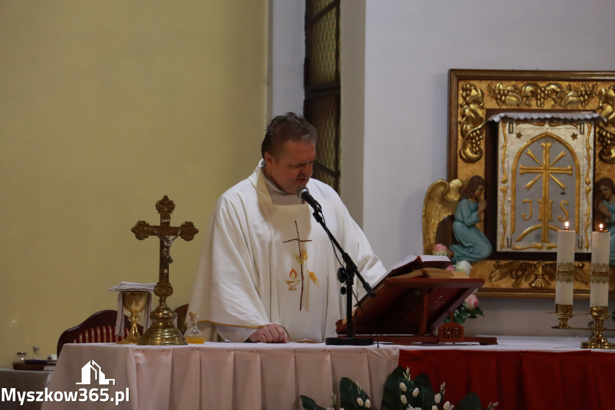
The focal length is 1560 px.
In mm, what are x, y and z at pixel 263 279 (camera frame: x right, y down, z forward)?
(-236, 399, 8430)

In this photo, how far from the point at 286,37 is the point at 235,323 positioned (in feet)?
26.2

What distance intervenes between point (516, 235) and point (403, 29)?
189cm

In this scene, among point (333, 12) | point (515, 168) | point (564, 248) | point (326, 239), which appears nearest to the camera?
point (564, 248)

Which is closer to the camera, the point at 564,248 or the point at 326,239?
the point at 564,248

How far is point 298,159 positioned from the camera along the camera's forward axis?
331 inches

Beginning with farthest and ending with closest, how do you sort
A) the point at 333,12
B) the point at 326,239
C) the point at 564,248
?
the point at 333,12 → the point at 326,239 → the point at 564,248

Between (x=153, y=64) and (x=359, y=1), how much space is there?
6.36 feet

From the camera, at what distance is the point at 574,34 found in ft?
40.9

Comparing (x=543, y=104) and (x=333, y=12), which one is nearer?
(x=543, y=104)

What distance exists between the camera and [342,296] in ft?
29.4

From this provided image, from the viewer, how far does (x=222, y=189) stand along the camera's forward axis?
1411 centimetres

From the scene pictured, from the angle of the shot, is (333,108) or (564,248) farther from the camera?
(333,108)

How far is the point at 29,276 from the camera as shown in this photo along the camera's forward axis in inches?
483

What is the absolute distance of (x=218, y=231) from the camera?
834cm

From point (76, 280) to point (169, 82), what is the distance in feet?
6.95

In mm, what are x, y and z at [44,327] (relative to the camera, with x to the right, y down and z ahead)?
(-2062, 957, 12265)

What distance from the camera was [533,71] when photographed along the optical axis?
1220cm

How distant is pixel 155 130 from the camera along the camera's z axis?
13.5m

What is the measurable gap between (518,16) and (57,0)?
12.2ft

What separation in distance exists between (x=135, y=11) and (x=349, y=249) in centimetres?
512

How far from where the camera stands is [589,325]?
38.7ft

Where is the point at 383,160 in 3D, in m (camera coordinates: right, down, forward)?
(0.61, -0.35, 12.41)
